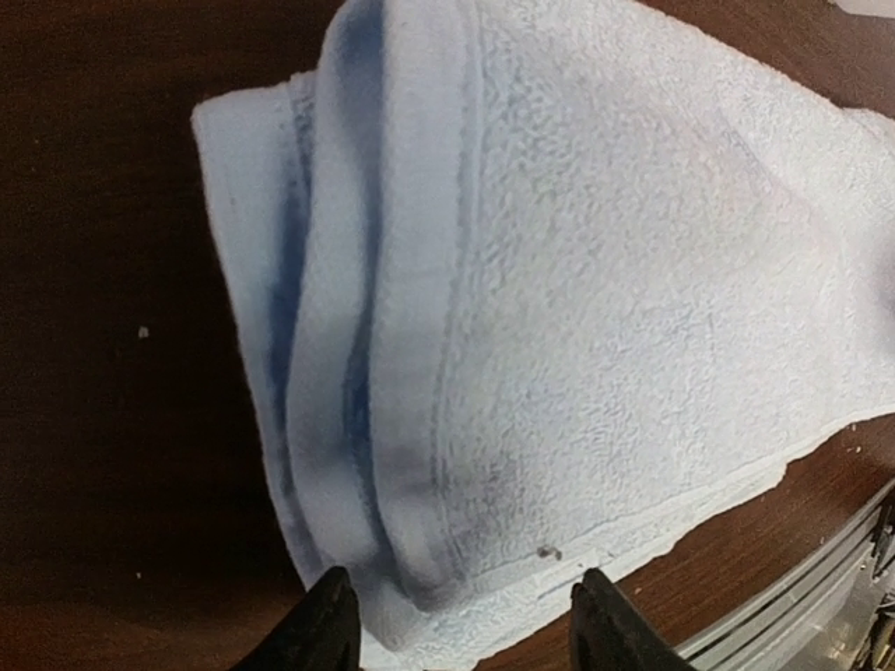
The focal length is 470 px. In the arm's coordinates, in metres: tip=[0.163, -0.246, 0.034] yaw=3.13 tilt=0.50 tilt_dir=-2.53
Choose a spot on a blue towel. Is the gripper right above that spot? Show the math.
Blue towel: pixel (558, 280)
Where the gripper would land: (449, 574)
Gap right in the picture ≈ 0.026 m
Gap up in the picture ≈ 0.067 m
Picture right, in the arm's axes = (cos(yaw), sin(yaw)) = (cos(3.13), sin(3.13)) = (-1.000, 0.012)
Picture up, in the arm's axes = (-sin(yaw), cos(yaw)) = (-0.012, -1.000)
Move = gap right × picture right + gap up × picture up = 0.026 × (-1.000, 0.012) + 0.067 × (-0.012, -1.000) = (-0.027, -0.067) m
New position = tip + move = (0.163, -0.246) + (-0.027, -0.067) = (0.136, -0.313) m
Distance to move = √((-0.027)² + (-0.067)²) = 0.072 m
Lined up (within 0.02 m)? 0.072 ≥ 0.02, so no
